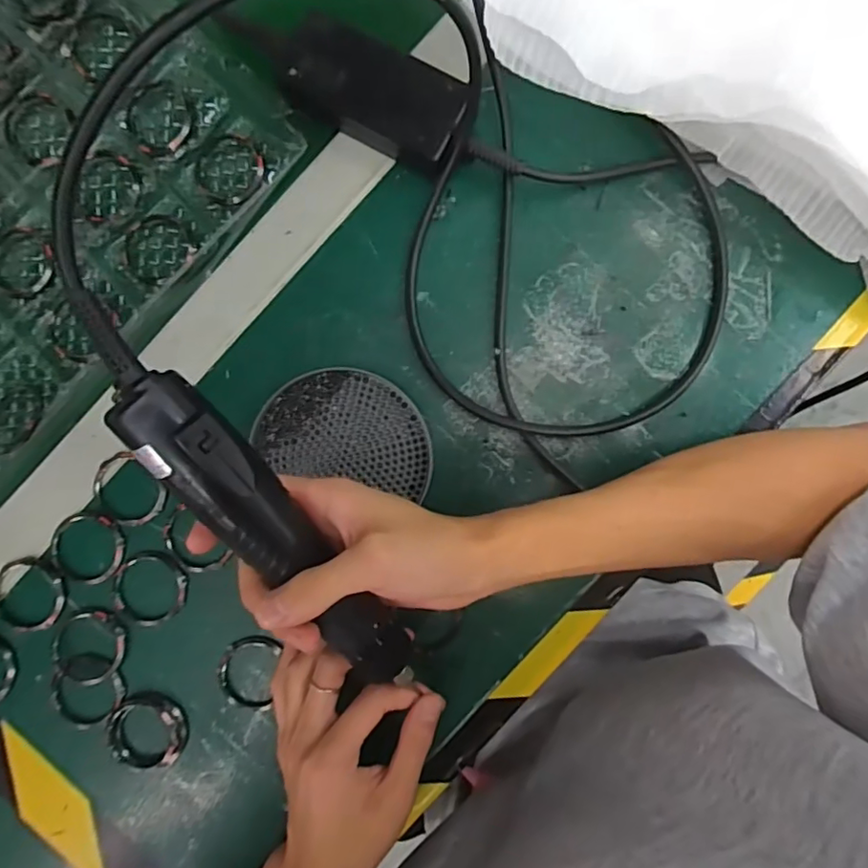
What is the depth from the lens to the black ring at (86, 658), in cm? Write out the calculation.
Edges: (89, 607), (89, 686)
Actual span across the line of sight ≈ 5.2 cm
Apparent span = 686 − 607 = 79 px
Focal length ≈ 570 px
Distance = focal length × actual span / apparent span = 570 × 5.2 / 79 = 37.5 cm
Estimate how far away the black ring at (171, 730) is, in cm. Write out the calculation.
Edges: (107, 730), (189, 730)
Actual span across the line of sight ≈ 5.4 cm
Apparent span = 189 − 107 = 82 px
Distance = focal length × actual span / apparent span = 570 × 5.4 / 82 = 37.5 cm
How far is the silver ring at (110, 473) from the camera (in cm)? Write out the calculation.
Edges: (99, 465), (153, 519)
Actual span across the line of sight ≈ 5.0 cm
Apparent span = √((153 − 99)² + (519 − 465)²) = 76 px
Distance = focal length × actual span / apparent span = 570 × 5.0 / 76 = 37.5 cm
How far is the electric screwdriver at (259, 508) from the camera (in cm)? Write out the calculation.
Edges: (127, 385), (407, 665)
Actual span across the line of sight ≈ 19.8 cm
Apparent span = √((407 − 127)² + (665 − 385)²) = 396 px
Distance = focal length × actual span / apparent span = 570 × 19.8 / 396 = 28.5 cm
